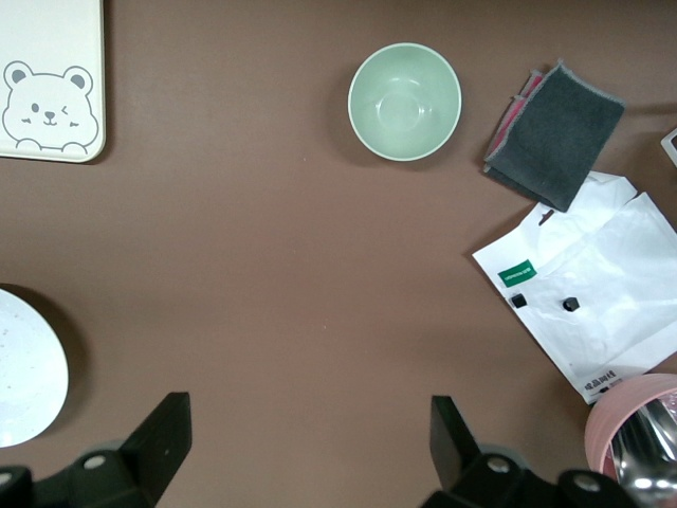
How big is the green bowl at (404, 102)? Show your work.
True size ≈ 12.3 cm
Edges: (404, 42), (404, 161)
Apparent size = 161 - 42 = 119 px
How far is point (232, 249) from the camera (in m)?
0.520
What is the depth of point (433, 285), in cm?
52.5
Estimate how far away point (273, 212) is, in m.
0.511
